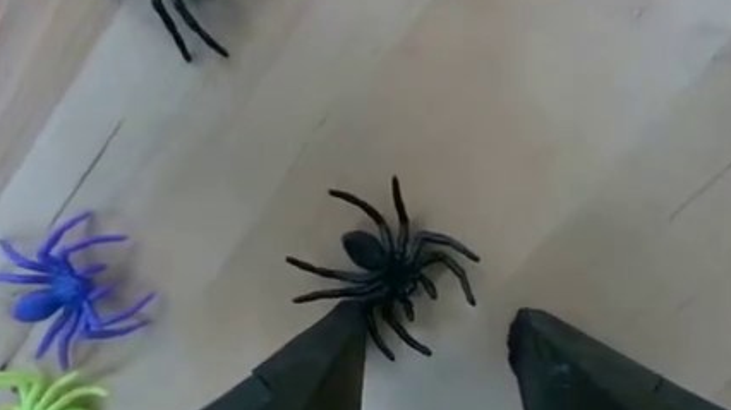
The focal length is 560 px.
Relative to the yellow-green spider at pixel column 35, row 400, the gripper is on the right.
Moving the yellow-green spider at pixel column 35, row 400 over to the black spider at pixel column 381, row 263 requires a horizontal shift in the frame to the right.
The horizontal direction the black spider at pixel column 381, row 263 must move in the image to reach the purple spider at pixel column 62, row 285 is left.
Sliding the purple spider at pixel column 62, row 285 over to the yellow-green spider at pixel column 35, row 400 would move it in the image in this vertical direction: down.
